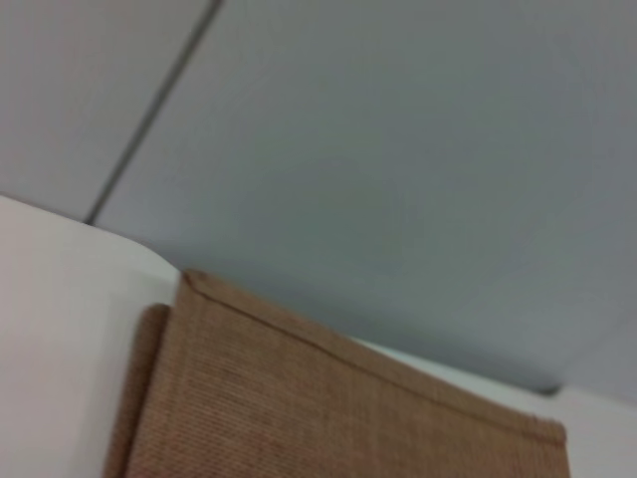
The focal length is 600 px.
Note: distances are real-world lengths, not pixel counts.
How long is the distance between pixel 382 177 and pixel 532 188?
8.0 cm

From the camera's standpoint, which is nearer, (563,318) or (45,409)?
(45,409)

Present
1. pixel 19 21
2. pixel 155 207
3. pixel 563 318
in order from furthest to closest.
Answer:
pixel 563 318, pixel 155 207, pixel 19 21

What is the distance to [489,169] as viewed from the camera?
30.3 cm

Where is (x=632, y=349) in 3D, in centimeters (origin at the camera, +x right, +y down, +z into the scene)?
(23.5, 7.9, 44.8)

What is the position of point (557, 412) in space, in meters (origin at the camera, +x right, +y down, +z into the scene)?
(0.187, 0.130, 0.465)

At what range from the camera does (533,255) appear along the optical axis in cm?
35.7

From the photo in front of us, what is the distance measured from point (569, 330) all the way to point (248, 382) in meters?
0.255

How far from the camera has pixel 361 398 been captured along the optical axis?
306mm

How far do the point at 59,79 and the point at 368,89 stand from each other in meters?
0.129

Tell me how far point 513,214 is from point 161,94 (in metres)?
0.192

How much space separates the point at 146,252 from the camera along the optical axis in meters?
0.324

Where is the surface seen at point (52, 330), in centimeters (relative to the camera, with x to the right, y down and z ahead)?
(-11.2, 3.8, 26.3)

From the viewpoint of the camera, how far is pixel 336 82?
259 mm

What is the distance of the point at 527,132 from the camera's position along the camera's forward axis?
28.7 cm

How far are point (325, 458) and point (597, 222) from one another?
0.650 ft

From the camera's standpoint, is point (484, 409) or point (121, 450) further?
point (484, 409)

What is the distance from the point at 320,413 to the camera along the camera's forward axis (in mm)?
286

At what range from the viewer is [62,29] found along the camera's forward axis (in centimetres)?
23.6

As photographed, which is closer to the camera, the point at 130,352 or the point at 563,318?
the point at 130,352

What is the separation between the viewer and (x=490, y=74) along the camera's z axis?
26.2 cm

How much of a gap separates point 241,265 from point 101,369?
0.105m

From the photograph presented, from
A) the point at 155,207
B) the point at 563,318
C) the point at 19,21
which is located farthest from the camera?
the point at 563,318
